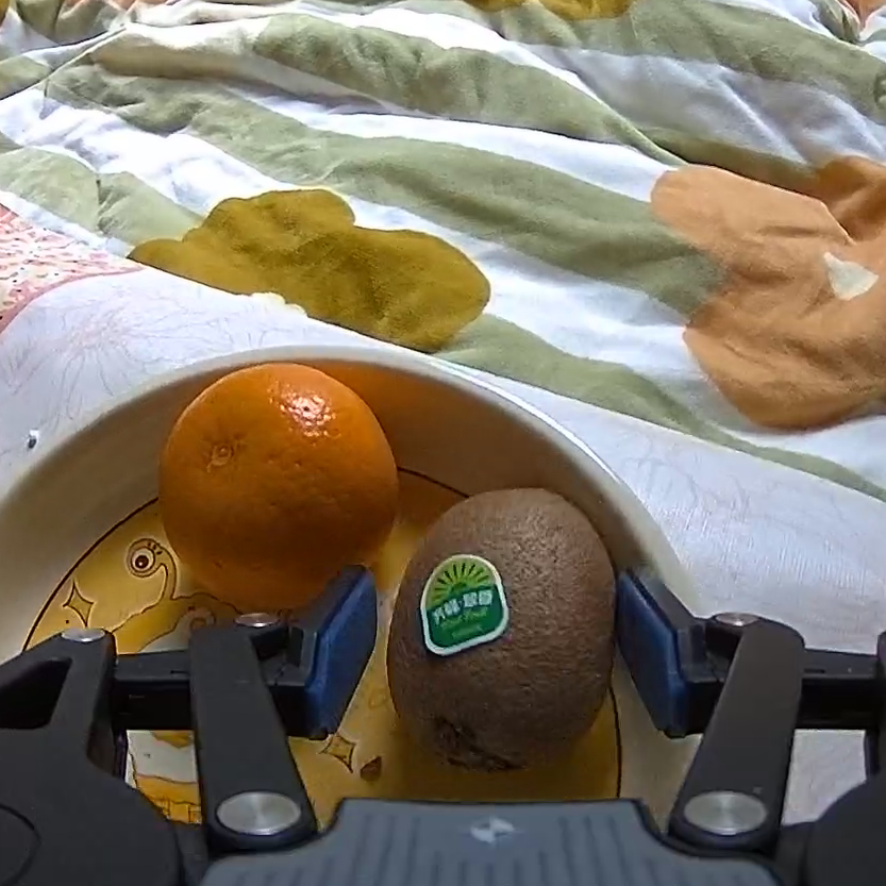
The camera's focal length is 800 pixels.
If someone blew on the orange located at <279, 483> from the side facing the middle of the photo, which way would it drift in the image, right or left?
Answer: Left.
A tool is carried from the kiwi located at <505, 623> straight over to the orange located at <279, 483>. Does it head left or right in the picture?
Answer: Left.
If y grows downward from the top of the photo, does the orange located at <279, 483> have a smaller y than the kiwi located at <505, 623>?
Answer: Yes.
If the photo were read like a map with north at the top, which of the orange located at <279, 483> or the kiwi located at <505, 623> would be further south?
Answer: The kiwi.
